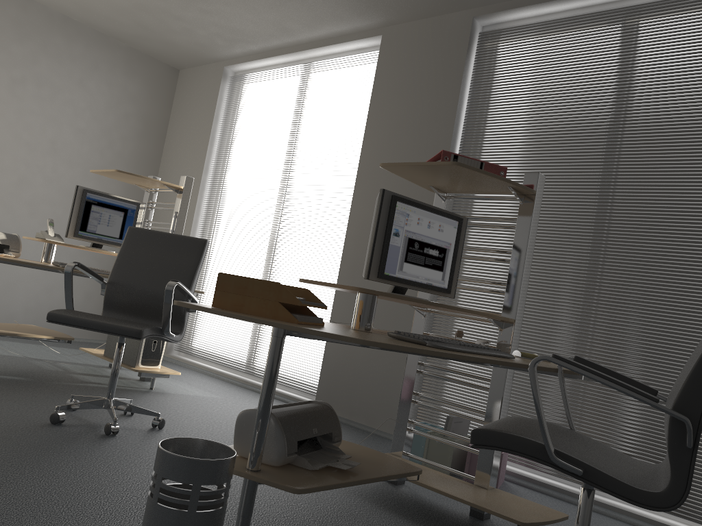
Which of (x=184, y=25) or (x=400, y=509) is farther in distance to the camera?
(x=184, y=25)

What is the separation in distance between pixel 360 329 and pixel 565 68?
8.10ft

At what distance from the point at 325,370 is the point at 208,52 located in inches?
133

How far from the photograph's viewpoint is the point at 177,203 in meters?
4.60

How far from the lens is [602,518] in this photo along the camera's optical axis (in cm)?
303

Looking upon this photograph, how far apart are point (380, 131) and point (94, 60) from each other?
314cm

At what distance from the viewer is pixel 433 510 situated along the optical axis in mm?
2666

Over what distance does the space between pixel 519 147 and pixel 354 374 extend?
191cm

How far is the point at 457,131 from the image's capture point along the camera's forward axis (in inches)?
164

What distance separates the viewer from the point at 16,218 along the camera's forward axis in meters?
5.46

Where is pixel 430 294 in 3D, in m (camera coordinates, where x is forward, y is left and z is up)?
(3.02, -0.39, -0.16)

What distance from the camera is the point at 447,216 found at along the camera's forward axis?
105 inches

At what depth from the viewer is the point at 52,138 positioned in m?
5.63

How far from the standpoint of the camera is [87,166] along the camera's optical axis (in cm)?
590

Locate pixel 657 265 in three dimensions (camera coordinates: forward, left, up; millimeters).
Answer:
(3232, -1627, -13)

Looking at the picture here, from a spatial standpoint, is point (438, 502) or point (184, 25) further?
point (184, 25)

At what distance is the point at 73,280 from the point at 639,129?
5.06 meters

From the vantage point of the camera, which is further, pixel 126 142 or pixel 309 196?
pixel 126 142

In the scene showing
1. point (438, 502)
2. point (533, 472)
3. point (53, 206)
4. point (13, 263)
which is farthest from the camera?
point (53, 206)

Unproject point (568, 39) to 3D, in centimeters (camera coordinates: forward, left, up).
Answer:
(378, -135, 139)

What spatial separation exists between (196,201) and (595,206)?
3.82m

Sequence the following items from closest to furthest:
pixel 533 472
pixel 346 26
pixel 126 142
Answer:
pixel 533 472 < pixel 346 26 < pixel 126 142

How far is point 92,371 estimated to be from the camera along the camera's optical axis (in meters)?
4.51
